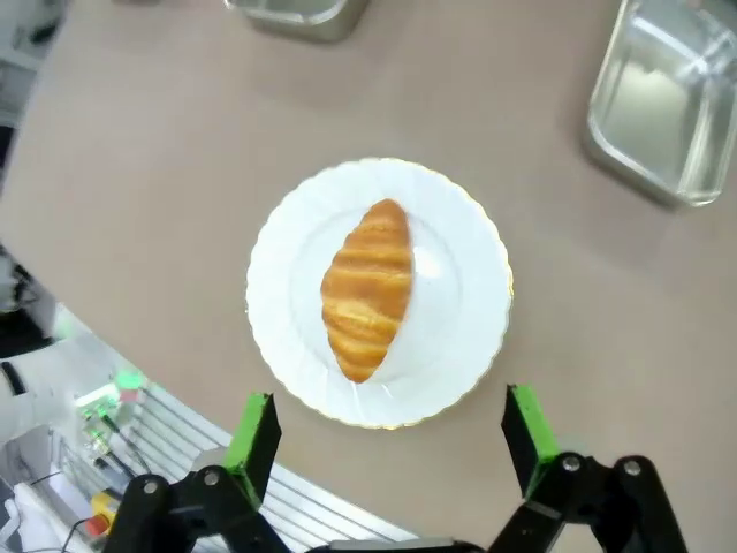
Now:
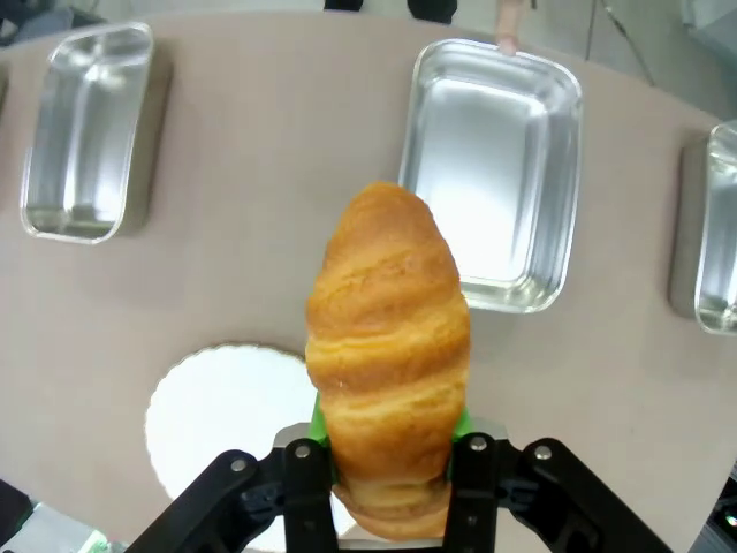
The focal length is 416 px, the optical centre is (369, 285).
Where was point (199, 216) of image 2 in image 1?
[402, 47]
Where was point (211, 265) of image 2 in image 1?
[399, 90]
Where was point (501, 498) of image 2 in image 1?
on the gripper
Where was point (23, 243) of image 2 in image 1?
[192, 36]
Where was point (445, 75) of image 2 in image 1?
[639, 14]
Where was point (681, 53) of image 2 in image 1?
out of view
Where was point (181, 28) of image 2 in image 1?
out of view
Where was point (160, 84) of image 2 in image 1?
out of view
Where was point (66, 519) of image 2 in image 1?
[83, 358]
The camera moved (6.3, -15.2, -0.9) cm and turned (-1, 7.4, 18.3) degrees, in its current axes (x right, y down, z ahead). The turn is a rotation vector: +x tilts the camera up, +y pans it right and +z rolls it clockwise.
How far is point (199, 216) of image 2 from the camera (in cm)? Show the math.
Same point in image 1: (402, 47)
Lens distortion: too large to triangulate
Depth ≈ 33.4 cm
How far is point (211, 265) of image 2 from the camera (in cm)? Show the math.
Same point in image 1: (399, 90)
Lens distortion: too large to triangulate
Depth ≈ 33.9 cm
